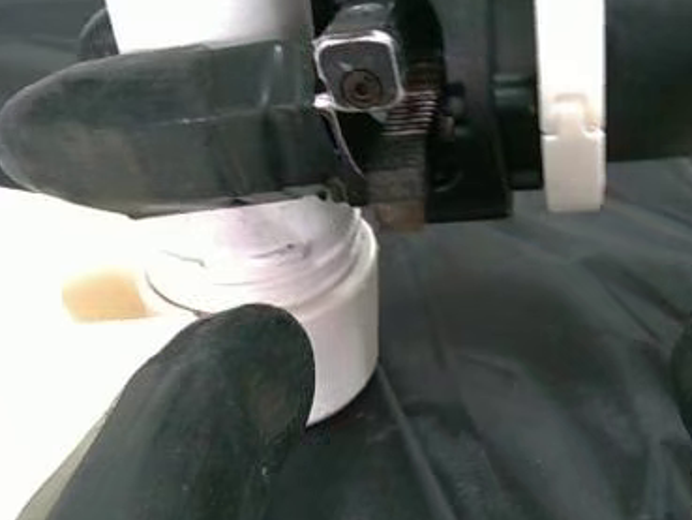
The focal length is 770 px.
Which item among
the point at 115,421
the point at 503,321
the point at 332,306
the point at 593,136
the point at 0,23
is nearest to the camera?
the point at 115,421

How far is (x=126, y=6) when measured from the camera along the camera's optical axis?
12.4cm

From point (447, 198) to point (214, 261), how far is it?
0.045m

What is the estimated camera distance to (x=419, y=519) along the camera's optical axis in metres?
0.143

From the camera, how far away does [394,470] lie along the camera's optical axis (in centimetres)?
15.3

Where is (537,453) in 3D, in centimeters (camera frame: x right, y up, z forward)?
(4.1, -4.1, 15.7)

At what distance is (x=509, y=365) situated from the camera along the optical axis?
0.592ft

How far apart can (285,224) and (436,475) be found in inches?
2.34

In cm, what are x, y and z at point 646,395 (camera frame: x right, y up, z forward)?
(6.9, -3.1, 16.9)

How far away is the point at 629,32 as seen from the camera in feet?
0.364

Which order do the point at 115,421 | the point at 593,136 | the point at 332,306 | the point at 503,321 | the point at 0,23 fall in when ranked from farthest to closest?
the point at 0,23 → the point at 503,321 → the point at 332,306 → the point at 593,136 → the point at 115,421

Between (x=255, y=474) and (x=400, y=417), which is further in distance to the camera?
(x=400, y=417)

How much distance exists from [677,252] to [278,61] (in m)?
0.153

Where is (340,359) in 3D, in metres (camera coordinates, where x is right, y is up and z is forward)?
(-0.001, -0.021, 0.162)

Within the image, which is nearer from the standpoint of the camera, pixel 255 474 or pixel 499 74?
pixel 255 474

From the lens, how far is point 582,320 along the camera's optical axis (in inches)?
7.55

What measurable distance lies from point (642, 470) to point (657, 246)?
89 millimetres

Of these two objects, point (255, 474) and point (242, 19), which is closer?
point (255, 474)

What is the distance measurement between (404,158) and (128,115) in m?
0.041

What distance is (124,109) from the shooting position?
0.116 metres

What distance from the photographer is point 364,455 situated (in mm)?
157

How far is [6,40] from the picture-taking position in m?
0.370
